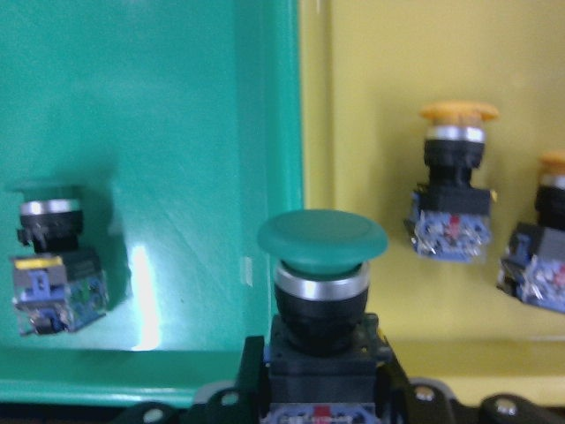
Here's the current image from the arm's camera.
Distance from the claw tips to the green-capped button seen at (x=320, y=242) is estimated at 7 centimeters.
